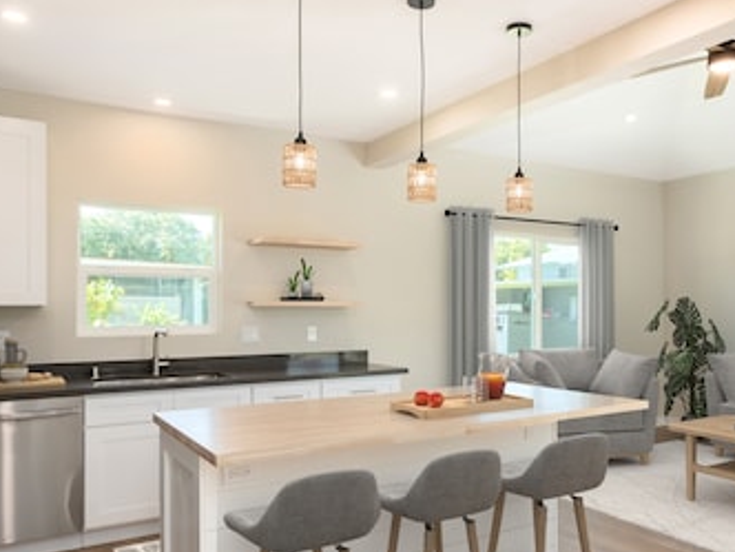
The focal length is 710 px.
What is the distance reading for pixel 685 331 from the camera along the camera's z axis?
672 centimetres

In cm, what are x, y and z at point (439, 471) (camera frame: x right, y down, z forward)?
(25, 67, 239)

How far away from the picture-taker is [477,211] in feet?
20.7

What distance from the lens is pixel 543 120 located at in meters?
6.20

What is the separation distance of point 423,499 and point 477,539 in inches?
26.9

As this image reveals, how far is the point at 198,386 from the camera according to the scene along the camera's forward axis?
4.55 m

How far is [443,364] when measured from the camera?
619cm

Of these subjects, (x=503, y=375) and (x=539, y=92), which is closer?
(x=503, y=375)

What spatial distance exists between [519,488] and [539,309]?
14.5 feet

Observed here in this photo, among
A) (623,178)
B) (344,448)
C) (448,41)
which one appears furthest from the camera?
(623,178)

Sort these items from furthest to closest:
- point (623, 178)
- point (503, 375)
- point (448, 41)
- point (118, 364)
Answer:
1. point (623, 178)
2. point (118, 364)
3. point (448, 41)
4. point (503, 375)

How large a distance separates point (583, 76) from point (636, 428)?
3.27m

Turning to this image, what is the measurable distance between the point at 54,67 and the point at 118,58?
1.42ft

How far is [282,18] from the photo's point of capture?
11.8 feet

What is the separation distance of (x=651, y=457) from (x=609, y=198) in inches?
110

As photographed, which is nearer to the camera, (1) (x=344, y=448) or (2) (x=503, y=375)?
(1) (x=344, y=448)

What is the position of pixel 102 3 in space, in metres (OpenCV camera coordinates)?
(-1.21, -1.26, 3.51)

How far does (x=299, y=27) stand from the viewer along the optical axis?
3705mm

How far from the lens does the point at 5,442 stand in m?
4.07

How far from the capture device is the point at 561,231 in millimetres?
7012

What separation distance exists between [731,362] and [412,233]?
10.3 feet

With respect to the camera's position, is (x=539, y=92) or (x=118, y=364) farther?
(x=118, y=364)

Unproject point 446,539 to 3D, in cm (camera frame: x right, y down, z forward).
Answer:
(35, 117, 306)
